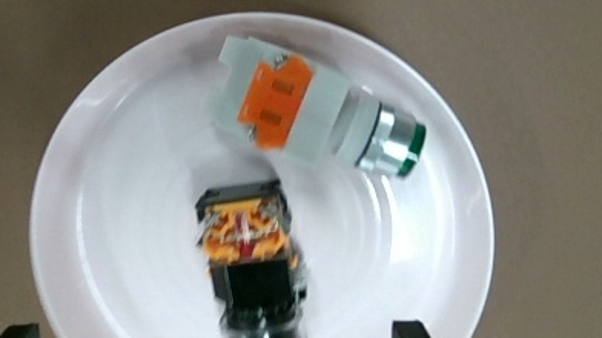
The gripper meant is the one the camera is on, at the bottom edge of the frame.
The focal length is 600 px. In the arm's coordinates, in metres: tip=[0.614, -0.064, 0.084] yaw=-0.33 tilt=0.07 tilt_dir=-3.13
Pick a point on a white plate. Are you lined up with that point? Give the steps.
White plate: pixel (393, 248)
Going straight down, the gripper lands at: (235, 252)
Gap right in the picture ~ 0.064 m
Gap up in the picture ~ -0.007 m
Picture right, in the arm's axes = (cos(yaw), sin(yaw)) = (cos(-0.33), sin(-0.33)) = (0.946, -0.324)
Picture up, in the arm's axes = (-sin(yaw), cos(yaw)) = (0.324, 0.946)
Move = gap right * picture right + gap up * picture up = 0.064 * (0.946, -0.324) + (-0.007) * (0.324, 0.946) = (0.058, -0.027) m
Target = tip + move = (0.614, -0.064) + (0.058, -0.027) = (0.672, -0.091) m
Length of the move = sqrt(0.058**2 + (-0.027)**2) = 0.064 m
Lined up (within 0.02 m)? 0.064 >= 0.02, so no
